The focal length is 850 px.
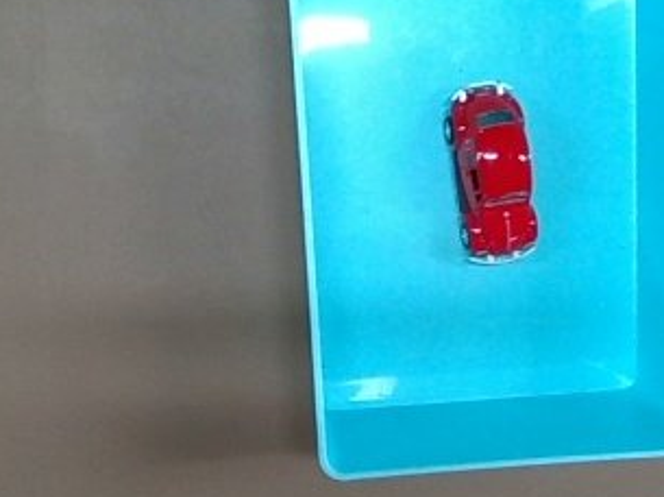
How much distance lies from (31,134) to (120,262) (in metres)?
0.105

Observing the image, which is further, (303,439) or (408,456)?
(303,439)

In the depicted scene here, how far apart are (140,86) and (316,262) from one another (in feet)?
0.547

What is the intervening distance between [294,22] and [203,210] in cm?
14.9

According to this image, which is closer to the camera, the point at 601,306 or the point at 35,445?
the point at 35,445

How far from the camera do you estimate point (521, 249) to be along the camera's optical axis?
0.568 meters

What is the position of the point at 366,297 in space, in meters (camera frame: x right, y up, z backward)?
(0.022, -0.034, -0.584)

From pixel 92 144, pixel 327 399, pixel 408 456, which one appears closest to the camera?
pixel 408 456

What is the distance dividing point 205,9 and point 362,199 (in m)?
0.162

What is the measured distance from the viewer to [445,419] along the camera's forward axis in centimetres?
56.2

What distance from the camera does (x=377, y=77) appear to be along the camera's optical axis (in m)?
0.570

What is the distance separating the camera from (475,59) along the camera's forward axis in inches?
22.71

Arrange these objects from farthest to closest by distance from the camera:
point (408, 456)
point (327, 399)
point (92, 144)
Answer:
point (327, 399), point (92, 144), point (408, 456)

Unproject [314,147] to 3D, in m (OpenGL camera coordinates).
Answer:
(-0.013, 0.067, -0.570)

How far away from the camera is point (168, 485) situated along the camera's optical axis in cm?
58.1

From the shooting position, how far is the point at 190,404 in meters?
0.577

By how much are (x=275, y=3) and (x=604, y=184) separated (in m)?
0.248

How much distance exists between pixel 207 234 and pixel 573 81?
259 millimetres

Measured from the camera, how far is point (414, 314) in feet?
1.935

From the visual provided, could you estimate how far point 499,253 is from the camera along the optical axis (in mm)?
565

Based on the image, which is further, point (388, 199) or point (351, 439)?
point (388, 199)

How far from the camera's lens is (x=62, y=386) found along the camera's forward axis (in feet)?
1.852

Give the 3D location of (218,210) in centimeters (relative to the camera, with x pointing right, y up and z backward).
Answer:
(-7.7, 2.5, -56.5)
